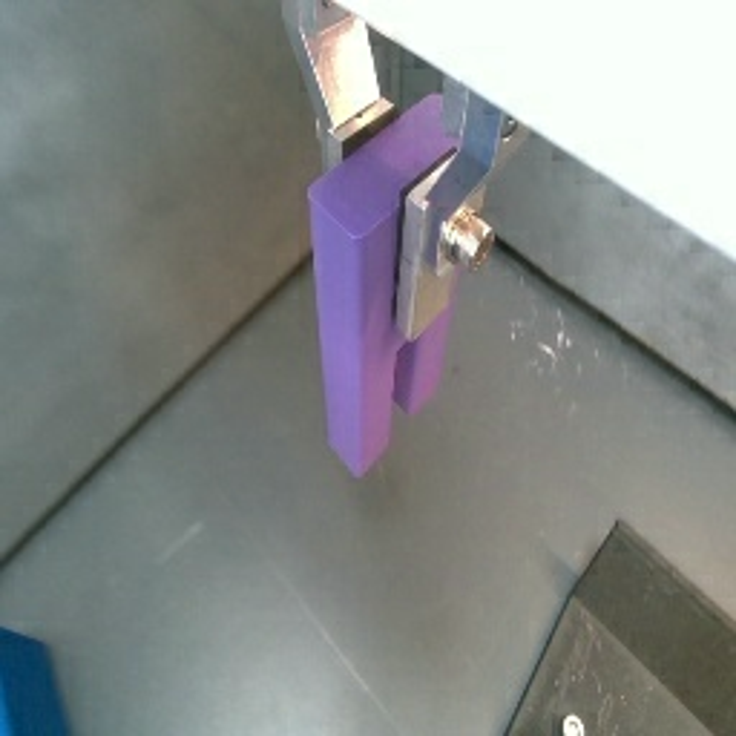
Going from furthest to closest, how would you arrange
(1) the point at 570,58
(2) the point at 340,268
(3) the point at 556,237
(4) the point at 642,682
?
(3) the point at 556,237, (4) the point at 642,682, (2) the point at 340,268, (1) the point at 570,58

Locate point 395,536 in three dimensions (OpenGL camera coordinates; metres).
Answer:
(0.021, -0.074, -0.267)

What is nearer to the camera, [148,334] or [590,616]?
[590,616]

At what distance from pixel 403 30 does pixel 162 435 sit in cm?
26.9

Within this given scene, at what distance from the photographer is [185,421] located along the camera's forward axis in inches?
11.89

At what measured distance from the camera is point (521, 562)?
0.852 ft

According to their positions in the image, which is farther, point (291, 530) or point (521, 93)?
point (291, 530)

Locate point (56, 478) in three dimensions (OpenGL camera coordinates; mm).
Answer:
(-184, -49, -270)

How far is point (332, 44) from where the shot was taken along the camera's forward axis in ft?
0.399

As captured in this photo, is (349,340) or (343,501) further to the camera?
(343,501)

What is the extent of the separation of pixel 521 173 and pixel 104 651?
36.6 cm

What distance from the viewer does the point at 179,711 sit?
9.05 inches

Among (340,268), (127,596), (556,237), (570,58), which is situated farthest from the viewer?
(556,237)

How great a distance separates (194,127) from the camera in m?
0.302

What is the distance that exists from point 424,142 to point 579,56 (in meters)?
0.077

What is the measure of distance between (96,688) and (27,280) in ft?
0.571

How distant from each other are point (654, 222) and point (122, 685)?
390 millimetres

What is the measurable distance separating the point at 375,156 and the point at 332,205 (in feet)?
0.071

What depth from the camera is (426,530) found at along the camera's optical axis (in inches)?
10.57

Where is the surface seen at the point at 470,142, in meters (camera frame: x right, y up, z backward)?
(0.027, 0.041, -0.108)

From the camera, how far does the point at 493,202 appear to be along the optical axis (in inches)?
14.17

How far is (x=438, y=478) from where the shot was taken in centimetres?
28.2

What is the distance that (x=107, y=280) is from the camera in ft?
0.914
